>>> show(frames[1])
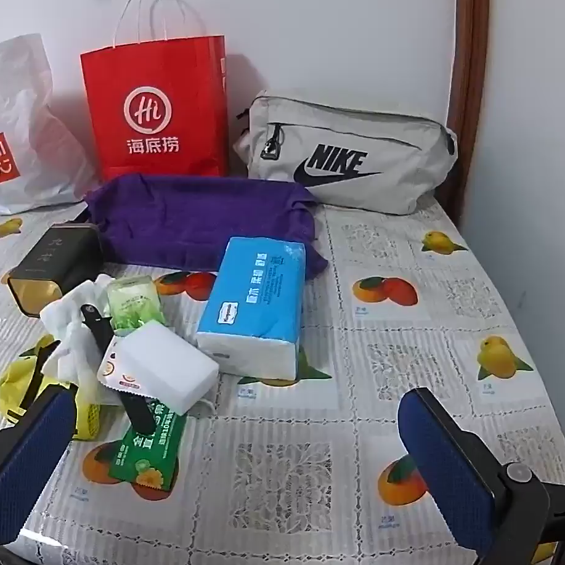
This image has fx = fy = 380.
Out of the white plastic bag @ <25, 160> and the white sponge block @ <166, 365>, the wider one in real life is the white plastic bag.
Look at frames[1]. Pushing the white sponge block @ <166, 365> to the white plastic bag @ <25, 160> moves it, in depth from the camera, farther
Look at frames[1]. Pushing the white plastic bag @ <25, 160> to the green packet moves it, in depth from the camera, closer
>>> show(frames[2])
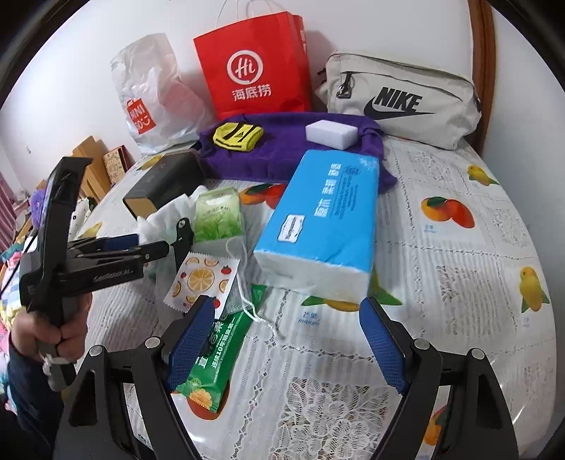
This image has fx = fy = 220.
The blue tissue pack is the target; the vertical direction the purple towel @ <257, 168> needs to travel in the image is down.
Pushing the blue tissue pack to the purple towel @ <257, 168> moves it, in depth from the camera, farther
